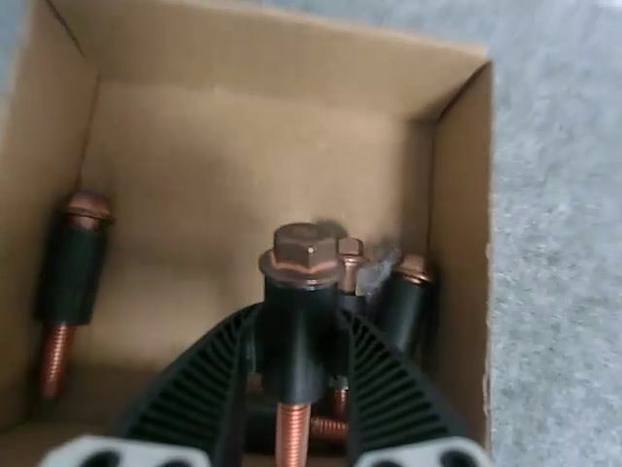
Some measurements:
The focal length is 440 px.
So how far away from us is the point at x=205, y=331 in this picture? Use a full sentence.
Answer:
Relative to the camera, the point at x=205, y=331 sits at a depth of 18.4 centimetres.
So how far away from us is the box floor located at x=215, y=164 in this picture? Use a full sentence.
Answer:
The box floor located at x=215, y=164 has a depth from the camera of 19.9 centimetres.
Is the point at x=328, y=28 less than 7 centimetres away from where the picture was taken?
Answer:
no
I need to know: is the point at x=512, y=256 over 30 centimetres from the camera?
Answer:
no
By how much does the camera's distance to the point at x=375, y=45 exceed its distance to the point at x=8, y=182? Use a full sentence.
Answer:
The camera's distance to the point at x=375, y=45 is greater than its distance to the point at x=8, y=182 by 2.6 centimetres.
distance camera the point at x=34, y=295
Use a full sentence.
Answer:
The camera's distance to the point at x=34, y=295 comes out to 16.6 centimetres.
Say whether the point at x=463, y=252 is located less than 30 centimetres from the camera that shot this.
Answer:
yes
